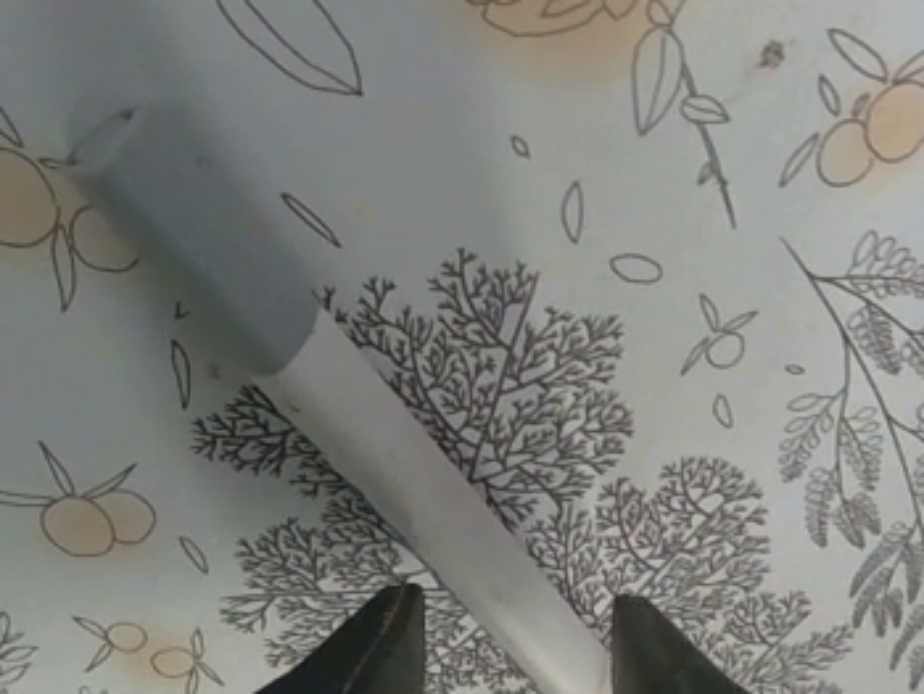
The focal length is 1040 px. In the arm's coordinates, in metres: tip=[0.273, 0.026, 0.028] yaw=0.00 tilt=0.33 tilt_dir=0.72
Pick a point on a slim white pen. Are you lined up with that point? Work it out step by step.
Slim white pen: at (165, 193)
Going straight down, the gripper lands at: (501, 581)
Offset right in the image ≈ -0.036 m
Offset up in the image ≈ 0.063 m
Image right, in the arm's axes = (cos(yaw), sin(yaw)) = (cos(0.00), sin(0.00)) = (1.000, 0.000)
Image up, in the arm's axes = (-sin(yaw), cos(yaw)) = (0.000, 1.000)
Move = offset right × image right + offset up × image up = -0.036 × (1.000, 0.000) + 0.063 × (0.000, 1.000) = (-0.036, 0.063) m
New position = tip + move = (0.273, 0.026) + (-0.036, 0.063) = (0.237, 0.089) m
Length of the move = √((-0.036)² + 0.063²) = 0.073 m
Lined up (within 0.02 m)? 0.073 ≥ 0.02, so no
